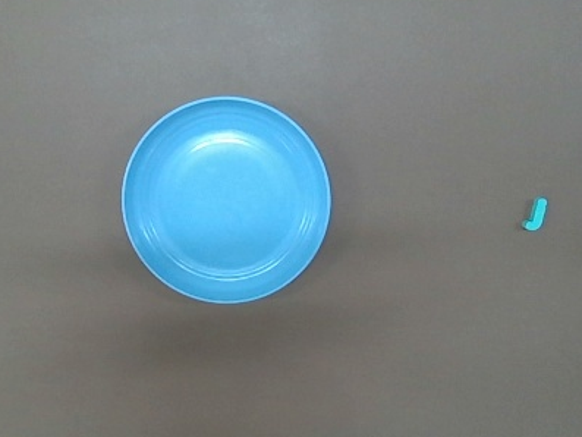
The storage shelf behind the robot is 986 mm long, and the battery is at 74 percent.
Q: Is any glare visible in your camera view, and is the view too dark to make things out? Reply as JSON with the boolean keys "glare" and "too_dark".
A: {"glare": true, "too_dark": false}
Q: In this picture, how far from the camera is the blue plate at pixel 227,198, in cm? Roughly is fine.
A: Approximately 55 centimetres
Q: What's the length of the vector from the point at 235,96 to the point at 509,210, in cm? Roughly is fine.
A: Approximately 29 centimetres
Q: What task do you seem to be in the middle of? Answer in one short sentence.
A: No action is under way in view, but the setup might be for putting the small teal piece on the plate.
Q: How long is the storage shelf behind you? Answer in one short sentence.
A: The storage shelf is 986 mm long.
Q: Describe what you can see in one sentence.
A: A round blue plate and a small teal J-shaped piece to its right lie on a plain grey-brown surface.
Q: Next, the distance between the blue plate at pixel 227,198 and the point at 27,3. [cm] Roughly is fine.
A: Approximately 26 centimetres
